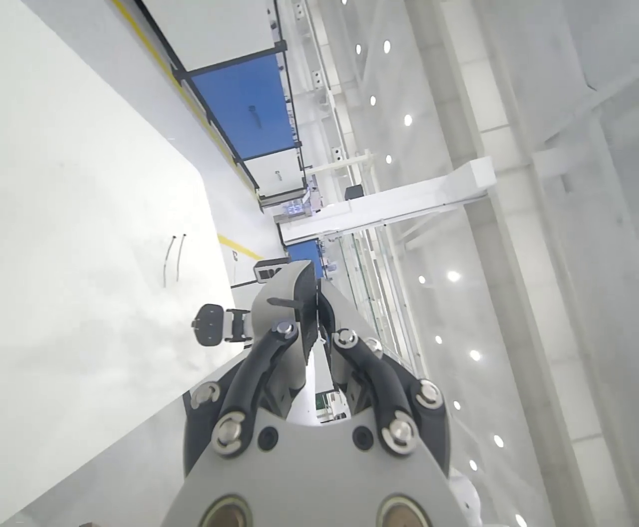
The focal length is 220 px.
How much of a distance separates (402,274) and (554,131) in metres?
2.981

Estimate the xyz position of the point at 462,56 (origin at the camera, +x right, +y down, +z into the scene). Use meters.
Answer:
(2.031, -2.928, 3.039)

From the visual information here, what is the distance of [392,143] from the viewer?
421.3 centimetres

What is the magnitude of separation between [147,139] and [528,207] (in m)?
4.067

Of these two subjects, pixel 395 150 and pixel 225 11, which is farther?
pixel 395 150

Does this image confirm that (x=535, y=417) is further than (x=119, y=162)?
Yes

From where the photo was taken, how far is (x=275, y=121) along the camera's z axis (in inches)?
82.12

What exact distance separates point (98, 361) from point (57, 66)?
1.312ft

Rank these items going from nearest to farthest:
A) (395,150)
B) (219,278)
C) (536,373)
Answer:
(219,278), (536,373), (395,150)

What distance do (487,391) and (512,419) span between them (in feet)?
1.377

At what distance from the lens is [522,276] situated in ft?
9.505

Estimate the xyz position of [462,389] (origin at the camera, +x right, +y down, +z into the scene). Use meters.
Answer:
(2.676, 2.138, 3.996)

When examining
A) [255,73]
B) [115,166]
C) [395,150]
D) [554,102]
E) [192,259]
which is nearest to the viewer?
[115,166]

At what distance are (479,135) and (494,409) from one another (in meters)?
4.139

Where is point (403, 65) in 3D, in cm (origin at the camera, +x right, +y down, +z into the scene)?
(147.5, -339.4, 366.9)

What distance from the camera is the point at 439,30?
3235 millimetres

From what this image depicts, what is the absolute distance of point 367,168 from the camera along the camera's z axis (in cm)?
446.2

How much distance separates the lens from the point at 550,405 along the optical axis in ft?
9.743

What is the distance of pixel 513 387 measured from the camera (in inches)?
126.44

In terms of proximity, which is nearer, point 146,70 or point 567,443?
point 146,70

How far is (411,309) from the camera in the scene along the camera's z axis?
15.864ft

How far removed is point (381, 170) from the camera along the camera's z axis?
14.833 feet

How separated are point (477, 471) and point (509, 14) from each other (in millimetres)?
7079
